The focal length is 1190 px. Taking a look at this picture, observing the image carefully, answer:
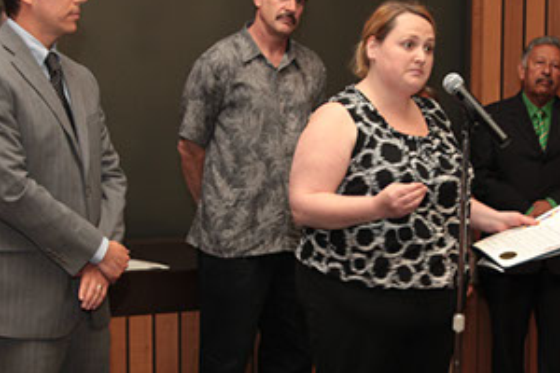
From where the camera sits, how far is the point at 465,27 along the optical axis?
560 cm

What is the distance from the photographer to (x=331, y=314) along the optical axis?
9.30 feet

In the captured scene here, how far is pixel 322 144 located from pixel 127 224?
2.02 metres

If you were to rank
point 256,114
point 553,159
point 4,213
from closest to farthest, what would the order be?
point 4,213 < point 256,114 < point 553,159

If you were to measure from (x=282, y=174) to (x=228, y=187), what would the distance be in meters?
0.19

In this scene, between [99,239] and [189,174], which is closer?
[99,239]

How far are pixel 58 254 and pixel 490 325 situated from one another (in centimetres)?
277

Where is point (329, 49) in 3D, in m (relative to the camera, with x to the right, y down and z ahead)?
(0.21, -0.59, 5.17)

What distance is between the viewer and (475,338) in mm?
4957

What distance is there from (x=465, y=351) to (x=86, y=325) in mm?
2411

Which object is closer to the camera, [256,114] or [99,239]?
[99,239]

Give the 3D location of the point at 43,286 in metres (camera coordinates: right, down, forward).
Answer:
(-0.53, 0.23, 2.69)

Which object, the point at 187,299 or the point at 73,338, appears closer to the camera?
the point at 73,338

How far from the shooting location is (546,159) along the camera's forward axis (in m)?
4.73

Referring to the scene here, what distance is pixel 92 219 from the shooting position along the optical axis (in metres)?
2.82

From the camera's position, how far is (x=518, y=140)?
4.72m

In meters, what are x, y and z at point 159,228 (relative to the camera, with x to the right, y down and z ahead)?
(-0.48, 0.17, 4.76)

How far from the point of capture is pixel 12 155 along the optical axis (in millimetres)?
2608

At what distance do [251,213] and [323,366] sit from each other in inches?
43.2

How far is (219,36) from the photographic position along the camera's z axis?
481 cm

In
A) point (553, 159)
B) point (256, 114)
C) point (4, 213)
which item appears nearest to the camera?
point (4, 213)

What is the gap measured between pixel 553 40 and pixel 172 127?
156cm

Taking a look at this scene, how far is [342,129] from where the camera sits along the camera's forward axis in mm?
2804
